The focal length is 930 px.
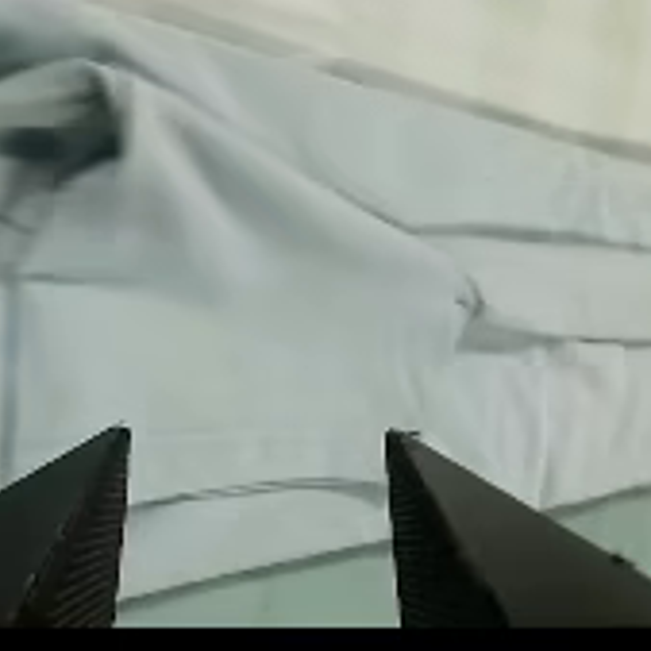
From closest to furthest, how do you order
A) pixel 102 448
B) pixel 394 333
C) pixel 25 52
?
pixel 102 448 → pixel 25 52 → pixel 394 333

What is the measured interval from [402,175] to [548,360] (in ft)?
0.418

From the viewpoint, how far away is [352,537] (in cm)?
36.8

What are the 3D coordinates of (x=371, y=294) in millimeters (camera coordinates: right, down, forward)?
(18, -12, 359)

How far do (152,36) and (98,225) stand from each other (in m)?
0.062

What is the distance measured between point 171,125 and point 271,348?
0.087 meters

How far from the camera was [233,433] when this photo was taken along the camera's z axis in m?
0.325

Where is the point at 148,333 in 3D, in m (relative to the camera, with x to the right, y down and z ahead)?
(-0.058, 0.003, 0.299)

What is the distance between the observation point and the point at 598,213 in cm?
44.5

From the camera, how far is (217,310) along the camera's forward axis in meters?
0.315

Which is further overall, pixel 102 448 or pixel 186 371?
pixel 186 371

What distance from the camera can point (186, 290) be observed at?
30.6cm

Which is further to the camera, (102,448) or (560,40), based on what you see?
(560,40)

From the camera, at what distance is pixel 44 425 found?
279mm

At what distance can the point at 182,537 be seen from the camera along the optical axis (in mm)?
317

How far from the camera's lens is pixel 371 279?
0.358 meters

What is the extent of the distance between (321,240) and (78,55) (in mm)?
111

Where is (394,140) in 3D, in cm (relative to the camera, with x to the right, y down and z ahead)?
(2.6, -7.1, 35.6)

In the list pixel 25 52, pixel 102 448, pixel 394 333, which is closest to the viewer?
pixel 102 448

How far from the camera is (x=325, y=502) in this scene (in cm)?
35.7

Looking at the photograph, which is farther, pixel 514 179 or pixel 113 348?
pixel 514 179

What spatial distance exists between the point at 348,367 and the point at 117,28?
151 millimetres

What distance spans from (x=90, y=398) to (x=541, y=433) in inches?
9.10
